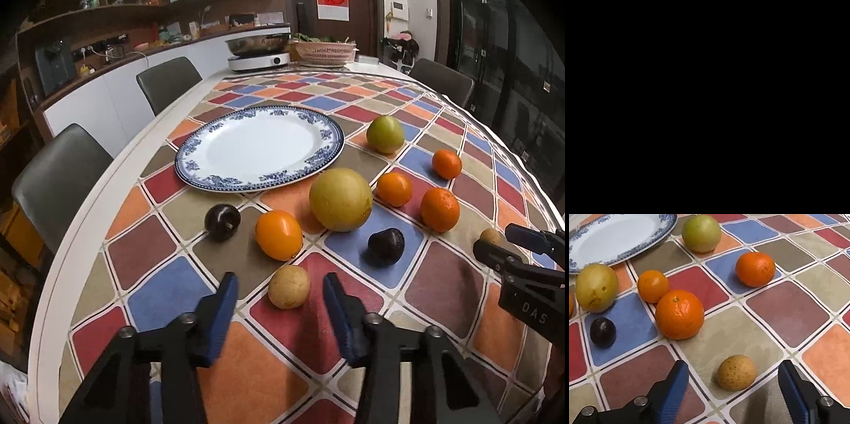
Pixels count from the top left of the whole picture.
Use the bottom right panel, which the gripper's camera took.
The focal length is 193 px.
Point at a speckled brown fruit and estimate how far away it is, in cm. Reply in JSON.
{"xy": [736, 372], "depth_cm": 12.3}
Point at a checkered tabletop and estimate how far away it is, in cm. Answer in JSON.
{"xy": [840, 363], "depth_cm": 15.4}
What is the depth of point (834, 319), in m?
0.185
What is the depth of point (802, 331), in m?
0.173
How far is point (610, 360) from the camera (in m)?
0.137
